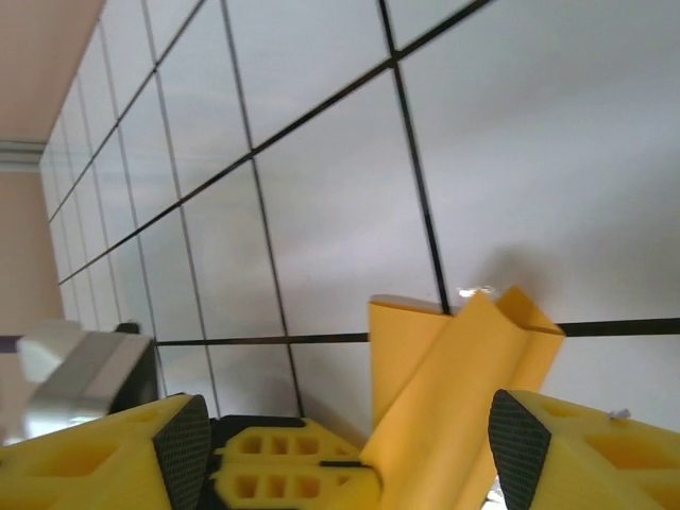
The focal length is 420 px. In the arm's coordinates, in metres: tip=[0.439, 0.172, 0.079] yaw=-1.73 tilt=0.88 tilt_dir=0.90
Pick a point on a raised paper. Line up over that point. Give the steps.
Raised paper: at (446, 393)
Going straight down, the gripper lands at: (475, 359)
Error right in the picture ~ -0.011 m
Error up in the picture ~ -0.014 m
Picture right, in the arm's axes = (cos(yaw), sin(yaw)) = (cos(-1.73), sin(-1.73)) = (-0.159, -0.987)
Picture up, in the arm's axes = (-sin(yaw), cos(yaw)) = (0.987, -0.159)
Move = error right * picture right + error up * picture up = -0.011 * (-0.159, -0.987) + (-0.014) * (0.987, -0.159) = (-0.012, 0.013) m
New position = tip + move = (0.439, 0.172) + (-0.012, 0.013) = (0.427, 0.185) m
Length of the move = sqrt((-0.012)**2 + 0.013**2) = 0.018 m
Lined up to begin with (within 0.02 m)? 0.018 < 0.02, so yes
